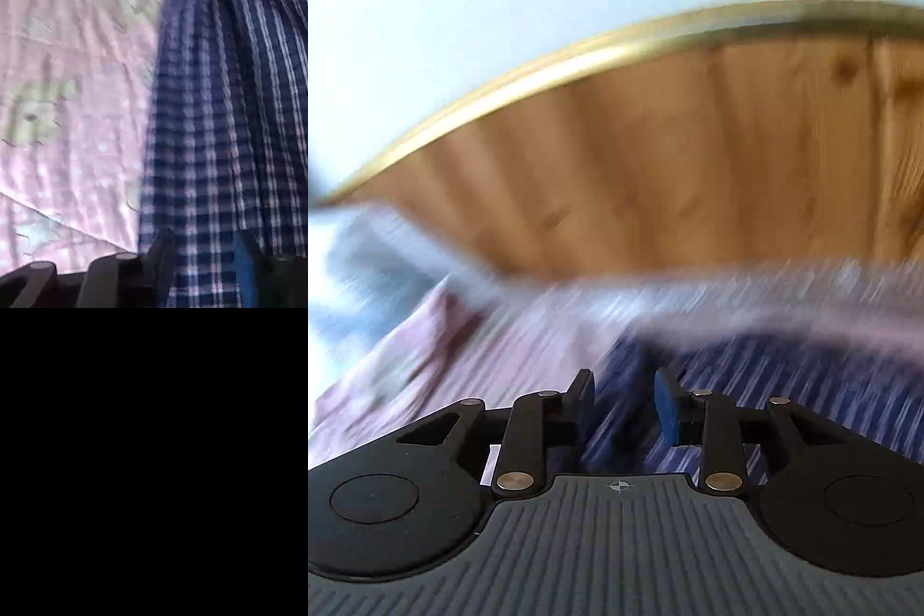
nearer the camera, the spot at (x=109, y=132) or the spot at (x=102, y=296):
spot at (x=102, y=296)
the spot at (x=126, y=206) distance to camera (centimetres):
20
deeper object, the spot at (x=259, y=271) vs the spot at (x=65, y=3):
spot at (x=65, y=3)
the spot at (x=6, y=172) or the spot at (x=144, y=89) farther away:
spot at (x=144, y=89)
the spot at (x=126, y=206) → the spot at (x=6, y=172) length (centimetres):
7
